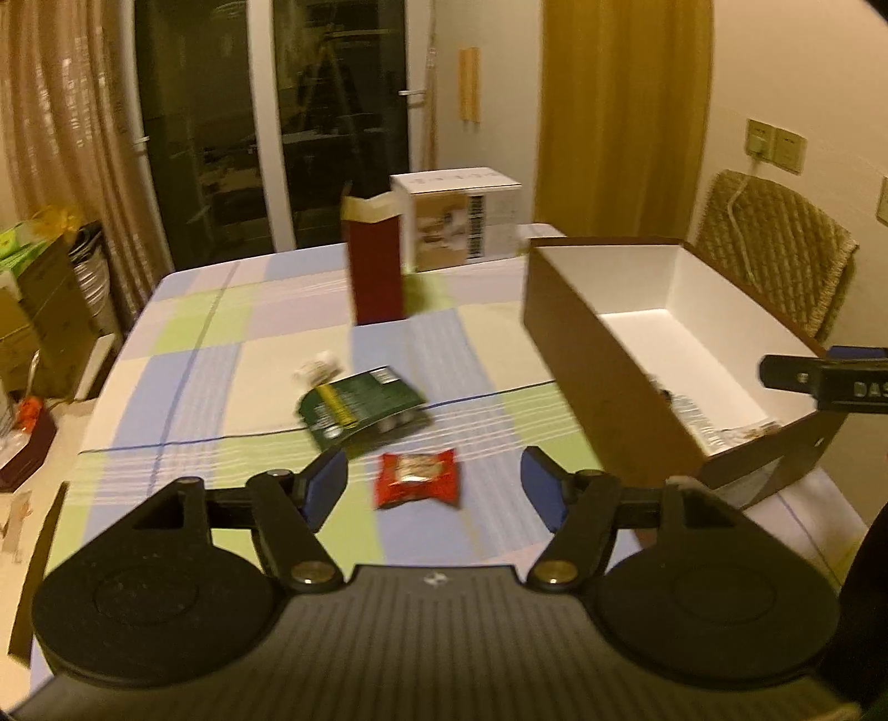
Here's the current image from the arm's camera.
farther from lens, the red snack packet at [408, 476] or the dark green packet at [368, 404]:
dark green packet
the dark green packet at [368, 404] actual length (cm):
11
